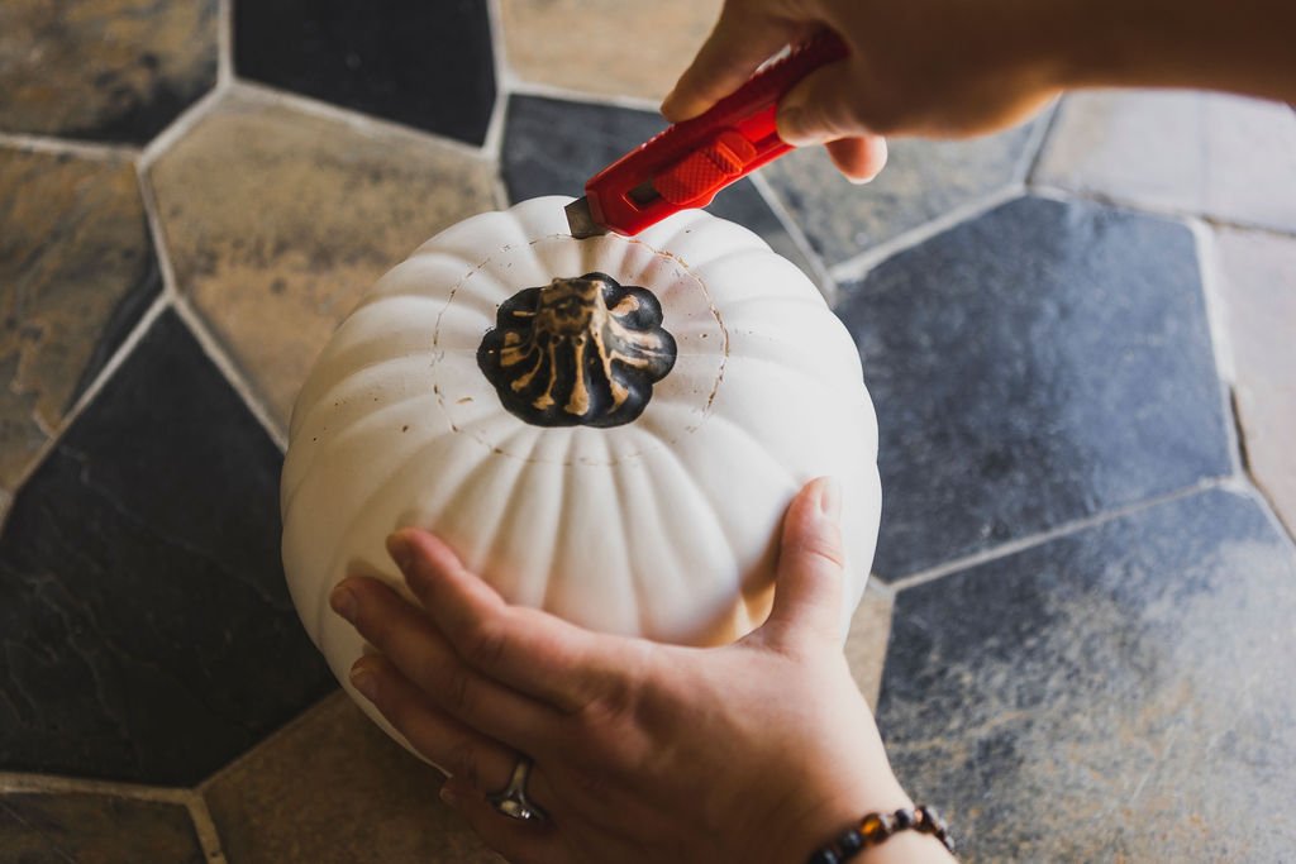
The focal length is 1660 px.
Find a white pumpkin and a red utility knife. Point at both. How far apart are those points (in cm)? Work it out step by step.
White pumpkin: pixel (582, 482), depth: about 58.9 cm
Red utility knife: pixel (699, 151), depth: about 60.4 cm
Difference in the image plane: about 12.7 cm
Depth difference = 60.4 - 58.9 = 1.5 cm
Distance = sqrt(difference in the image plane^2 + depth difference^2) = sqrt(12.7^2 + 1.5^2) = 12.8 cm
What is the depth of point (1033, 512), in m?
0.80
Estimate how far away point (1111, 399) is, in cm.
84.1
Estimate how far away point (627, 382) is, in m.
0.61
